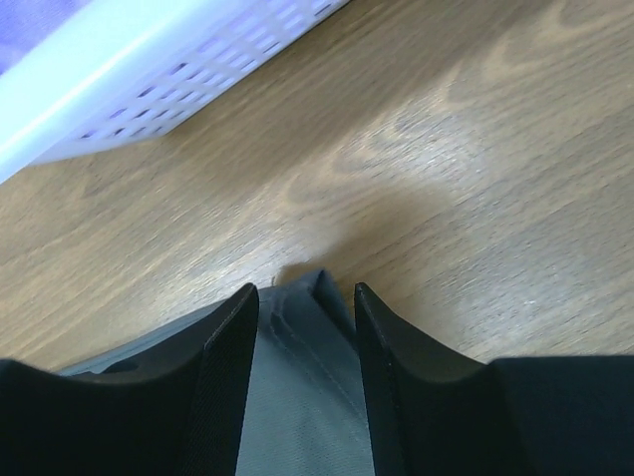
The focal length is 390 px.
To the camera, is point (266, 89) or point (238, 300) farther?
point (266, 89)

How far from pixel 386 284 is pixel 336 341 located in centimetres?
3.1

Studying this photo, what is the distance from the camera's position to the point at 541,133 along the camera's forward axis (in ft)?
0.46

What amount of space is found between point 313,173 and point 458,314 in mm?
80

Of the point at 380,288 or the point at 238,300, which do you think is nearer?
the point at 238,300

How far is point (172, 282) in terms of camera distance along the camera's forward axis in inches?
6.92

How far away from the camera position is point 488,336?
0.491ft

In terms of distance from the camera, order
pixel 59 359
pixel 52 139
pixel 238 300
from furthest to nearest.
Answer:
pixel 59 359 → pixel 238 300 → pixel 52 139

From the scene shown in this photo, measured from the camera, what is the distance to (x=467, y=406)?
1.72 inches

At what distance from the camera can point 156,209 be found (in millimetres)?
175

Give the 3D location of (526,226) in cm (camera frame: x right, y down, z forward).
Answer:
(7.8, -0.4, 14.4)

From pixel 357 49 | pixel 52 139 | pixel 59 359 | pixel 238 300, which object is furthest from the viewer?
pixel 59 359

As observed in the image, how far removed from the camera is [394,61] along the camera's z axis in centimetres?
14.9

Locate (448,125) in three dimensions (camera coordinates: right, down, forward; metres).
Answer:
(0.049, -0.043, 0.147)

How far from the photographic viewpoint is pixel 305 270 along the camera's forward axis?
0.16 meters

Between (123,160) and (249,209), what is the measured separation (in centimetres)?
6.4

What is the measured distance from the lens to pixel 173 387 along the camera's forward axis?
6.6cm

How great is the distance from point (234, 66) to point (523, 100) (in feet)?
0.34

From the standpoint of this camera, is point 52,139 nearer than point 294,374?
Yes

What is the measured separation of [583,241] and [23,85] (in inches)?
6.52

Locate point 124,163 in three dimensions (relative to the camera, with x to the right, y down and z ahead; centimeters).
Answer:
(-8.7, -3.4, 17.6)

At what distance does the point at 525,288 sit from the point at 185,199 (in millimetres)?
143

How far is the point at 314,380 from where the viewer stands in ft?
0.54
